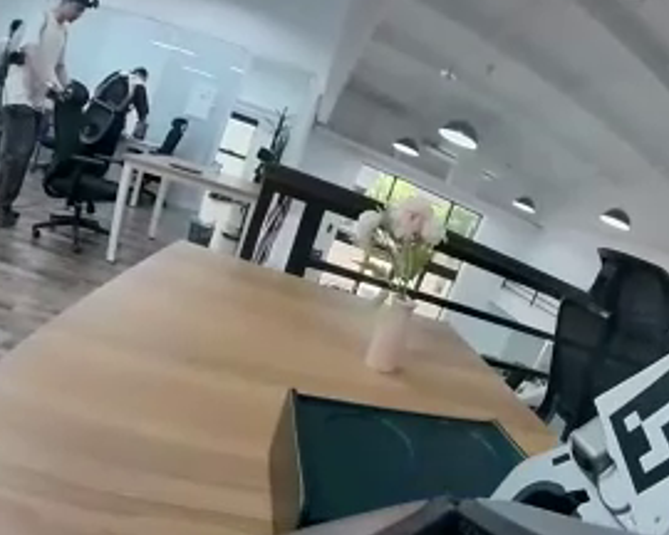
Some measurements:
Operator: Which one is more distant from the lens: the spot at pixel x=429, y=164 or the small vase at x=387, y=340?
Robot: spot at pixel x=429, y=164
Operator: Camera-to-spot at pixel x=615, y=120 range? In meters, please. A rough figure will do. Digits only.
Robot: 4.3
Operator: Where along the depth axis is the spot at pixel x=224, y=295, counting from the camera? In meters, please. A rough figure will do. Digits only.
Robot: 0.7
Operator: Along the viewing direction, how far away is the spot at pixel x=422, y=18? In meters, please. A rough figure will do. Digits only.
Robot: 4.5
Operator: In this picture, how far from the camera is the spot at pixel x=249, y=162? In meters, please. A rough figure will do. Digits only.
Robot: 5.7
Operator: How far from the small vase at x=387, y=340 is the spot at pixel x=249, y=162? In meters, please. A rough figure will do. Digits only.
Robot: 5.5
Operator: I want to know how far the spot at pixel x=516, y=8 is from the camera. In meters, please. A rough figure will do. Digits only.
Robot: 3.4
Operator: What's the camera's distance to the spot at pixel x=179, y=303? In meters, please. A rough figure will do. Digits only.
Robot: 0.6
